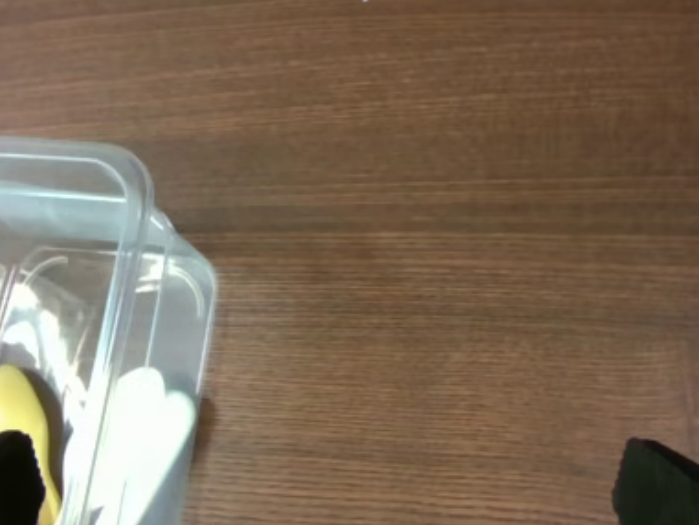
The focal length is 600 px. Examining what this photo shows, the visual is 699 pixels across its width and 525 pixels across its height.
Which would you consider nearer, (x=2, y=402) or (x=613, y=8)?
(x=2, y=402)

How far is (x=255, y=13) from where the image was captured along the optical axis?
1.036ft

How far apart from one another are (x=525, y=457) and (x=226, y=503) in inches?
4.91

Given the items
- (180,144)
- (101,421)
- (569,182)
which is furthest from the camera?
(180,144)

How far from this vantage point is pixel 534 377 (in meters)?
0.25

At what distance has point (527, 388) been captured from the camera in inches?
9.73

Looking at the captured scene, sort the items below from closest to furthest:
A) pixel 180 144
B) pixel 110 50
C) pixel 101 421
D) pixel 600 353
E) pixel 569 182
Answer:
pixel 101 421 → pixel 600 353 → pixel 569 182 → pixel 180 144 → pixel 110 50

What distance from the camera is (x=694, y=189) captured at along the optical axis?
25.8 centimetres

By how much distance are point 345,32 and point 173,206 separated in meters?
0.13

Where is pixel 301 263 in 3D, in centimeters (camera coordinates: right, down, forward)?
(-2.2, 0.0, 27.5)

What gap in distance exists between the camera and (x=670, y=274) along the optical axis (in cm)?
25.1

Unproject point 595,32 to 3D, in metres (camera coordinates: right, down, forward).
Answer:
(0.117, -0.110, 0.284)

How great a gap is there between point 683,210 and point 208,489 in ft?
0.77

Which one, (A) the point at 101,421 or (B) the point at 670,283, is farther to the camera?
(B) the point at 670,283

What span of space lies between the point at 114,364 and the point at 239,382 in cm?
9.6

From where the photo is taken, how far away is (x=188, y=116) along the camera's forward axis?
11.98 inches

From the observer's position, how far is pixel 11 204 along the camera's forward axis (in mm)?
242

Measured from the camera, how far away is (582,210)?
263mm

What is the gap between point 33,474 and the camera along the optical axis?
0.09 meters

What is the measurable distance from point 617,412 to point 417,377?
0.08 meters

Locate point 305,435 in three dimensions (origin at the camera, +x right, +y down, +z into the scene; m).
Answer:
(-0.019, 0.073, 0.254)

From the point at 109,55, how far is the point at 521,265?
247mm

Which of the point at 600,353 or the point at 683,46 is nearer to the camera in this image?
the point at 600,353
